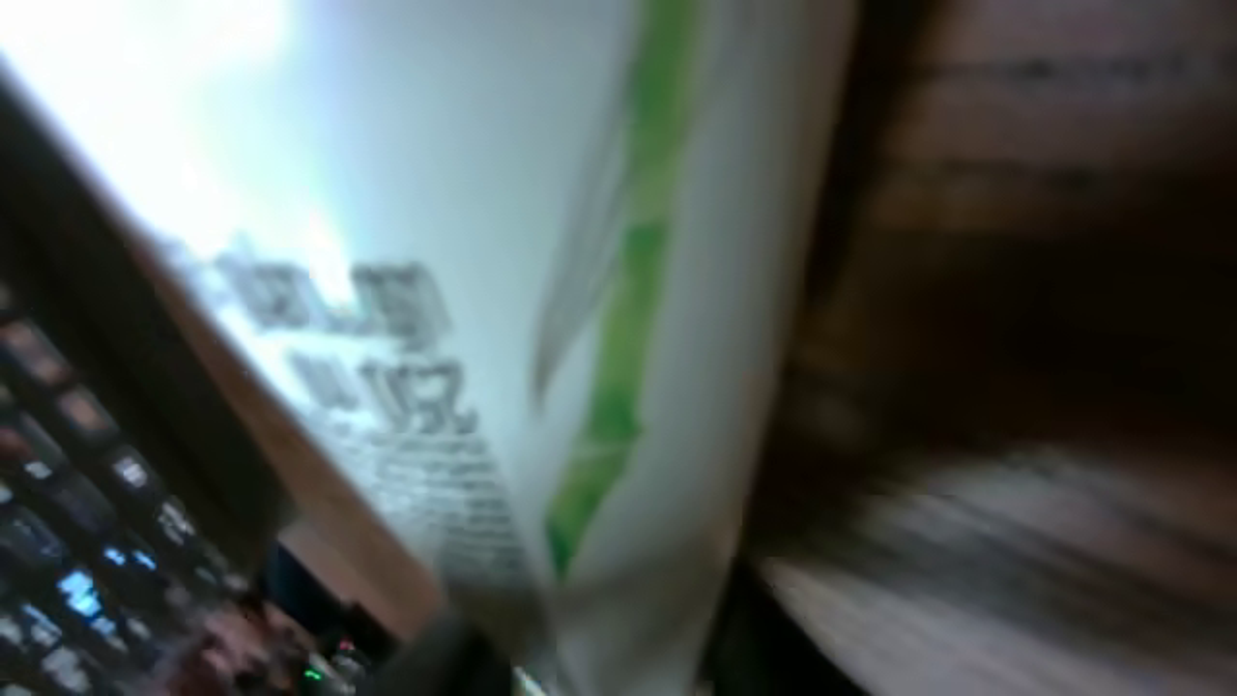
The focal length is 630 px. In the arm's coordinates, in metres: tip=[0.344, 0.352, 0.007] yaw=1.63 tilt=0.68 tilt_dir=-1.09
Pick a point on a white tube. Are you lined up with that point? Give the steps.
White tube: at (478, 190)
Going straight down, the gripper lands at: (678, 495)
Error right in the picture ≈ -0.004 m
Error up in the picture ≈ 0.066 m
Picture right, in the arm's axes = (cos(yaw), sin(yaw)) = (cos(1.63), sin(1.63)) = (-0.059, 0.998)
Picture up, in the arm's axes = (-sin(yaw), cos(yaw)) = (-0.998, -0.059)
Move = error right × picture right + error up × picture up = -0.004 × (-0.059, 0.998) + 0.066 × (-0.998, -0.059) = (-0.066, -0.008) m
Goal = tip + move = (0.344, 0.352) + (-0.066, -0.008) = (0.278, 0.344) m
Distance to move = √((-0.066)² + (-0.008)²) = 0.066 m
Lined up (within 0.02 m)? 0.066 ≥ 0.02, so no
